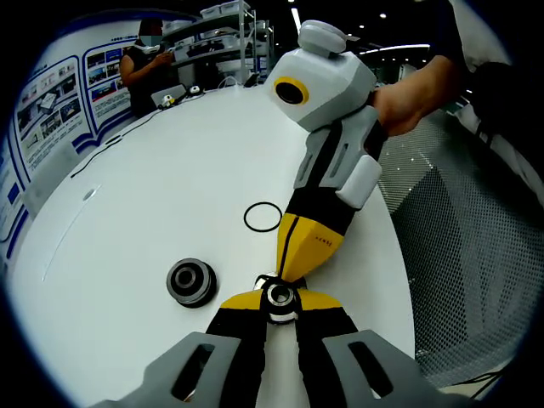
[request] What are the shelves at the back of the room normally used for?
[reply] They are normally used for storing things and keeping them off the floor.
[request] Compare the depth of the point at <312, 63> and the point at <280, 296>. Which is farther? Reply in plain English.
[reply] The point at <280, 296> is further.
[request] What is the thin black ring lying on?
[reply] The thin black ring is lying on the white table.
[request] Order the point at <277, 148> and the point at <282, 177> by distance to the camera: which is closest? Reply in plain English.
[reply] The point at <282, 177> is nearer.
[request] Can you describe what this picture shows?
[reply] A wide-angle view shows grey, black and yellow grippers meeting at a small ring-shaped part over a white table, with round parts nearby, a hand on one device and a masked person in the background.
